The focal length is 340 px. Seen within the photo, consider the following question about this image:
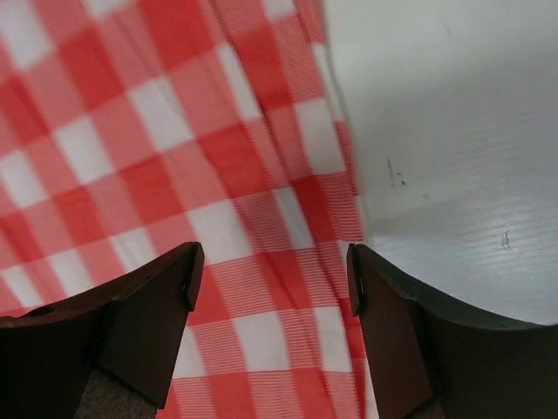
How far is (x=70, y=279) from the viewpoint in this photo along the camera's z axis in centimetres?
21.9

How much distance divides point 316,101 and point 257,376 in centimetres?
14.5

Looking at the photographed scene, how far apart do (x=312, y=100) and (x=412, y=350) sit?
0.320 ft

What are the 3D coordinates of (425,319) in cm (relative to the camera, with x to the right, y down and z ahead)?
(2.9, 2.4, 7.2)

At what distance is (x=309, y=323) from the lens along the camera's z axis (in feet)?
0.552

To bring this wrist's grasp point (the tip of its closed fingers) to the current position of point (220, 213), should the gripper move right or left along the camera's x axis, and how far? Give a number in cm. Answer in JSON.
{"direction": "left", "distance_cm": 2.7}

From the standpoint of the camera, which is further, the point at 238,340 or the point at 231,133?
the point at 238,340

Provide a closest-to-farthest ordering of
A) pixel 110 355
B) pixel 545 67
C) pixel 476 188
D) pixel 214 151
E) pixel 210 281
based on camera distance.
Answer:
pixel 110 355 < pixel 545 67 < pixel 476 188 < pixel 214 151 < pixel 210 281

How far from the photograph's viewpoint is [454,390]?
6.1cm

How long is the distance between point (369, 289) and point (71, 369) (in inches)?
3.43

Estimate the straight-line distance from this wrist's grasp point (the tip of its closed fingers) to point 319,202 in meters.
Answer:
0.029

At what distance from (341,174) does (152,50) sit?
0.099 metres

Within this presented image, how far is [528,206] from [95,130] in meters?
0.200

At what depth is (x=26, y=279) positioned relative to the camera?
0.231 metres

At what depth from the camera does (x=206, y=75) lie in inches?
5.74

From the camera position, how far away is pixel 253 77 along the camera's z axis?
14.0cm

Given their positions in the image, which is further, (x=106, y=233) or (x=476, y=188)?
(x=106, y=233)

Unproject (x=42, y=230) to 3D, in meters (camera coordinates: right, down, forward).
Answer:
(-0.153, 0.014, 0.211)

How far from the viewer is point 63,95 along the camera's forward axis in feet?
0.559

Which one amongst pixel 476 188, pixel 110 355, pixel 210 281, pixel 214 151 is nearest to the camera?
pixel 110 355

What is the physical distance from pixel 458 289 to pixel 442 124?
7.4cm

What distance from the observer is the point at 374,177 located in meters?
0.146

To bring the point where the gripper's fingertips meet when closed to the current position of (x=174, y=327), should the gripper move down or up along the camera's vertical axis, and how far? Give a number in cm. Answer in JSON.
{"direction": "down", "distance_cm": 2.4}

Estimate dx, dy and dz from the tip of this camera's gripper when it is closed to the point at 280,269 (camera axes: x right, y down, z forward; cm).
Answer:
(0.3, 1.0, 1.3)

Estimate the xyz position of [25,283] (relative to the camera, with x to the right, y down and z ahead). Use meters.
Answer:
(-0.179, 0.052, 0.232)

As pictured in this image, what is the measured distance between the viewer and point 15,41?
0.167 metres

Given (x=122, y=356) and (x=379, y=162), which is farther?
(x=379, y=162)
